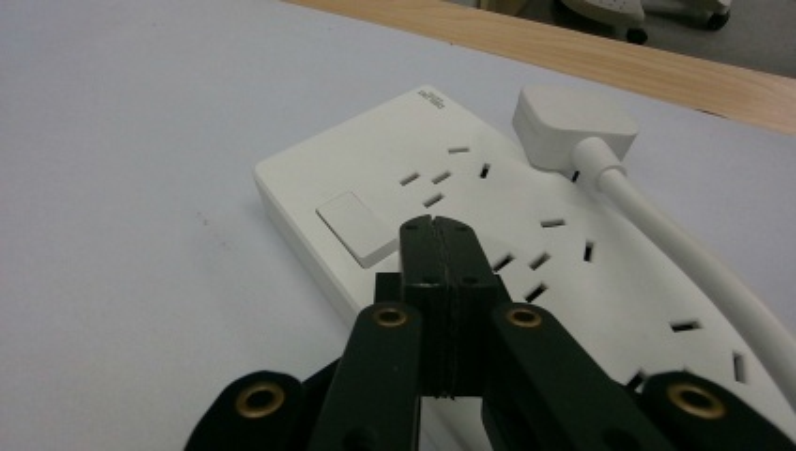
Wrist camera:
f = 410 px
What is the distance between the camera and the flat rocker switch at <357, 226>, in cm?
12.9 centimeters
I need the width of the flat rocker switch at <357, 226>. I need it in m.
0.013 meters
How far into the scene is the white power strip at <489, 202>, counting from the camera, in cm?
13.4 centimeters
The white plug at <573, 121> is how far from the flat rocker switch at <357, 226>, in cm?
7.9 centimeters
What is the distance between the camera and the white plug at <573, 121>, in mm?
135 millimeters
